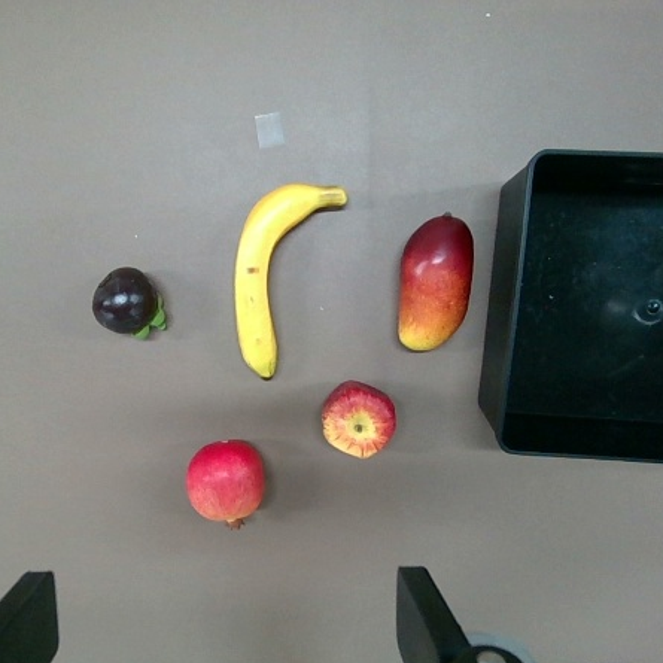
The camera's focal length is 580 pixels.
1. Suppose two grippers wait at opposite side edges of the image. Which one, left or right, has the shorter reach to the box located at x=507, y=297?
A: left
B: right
B
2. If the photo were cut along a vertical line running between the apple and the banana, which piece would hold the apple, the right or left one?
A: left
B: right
B
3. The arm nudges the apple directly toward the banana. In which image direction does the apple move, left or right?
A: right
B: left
B
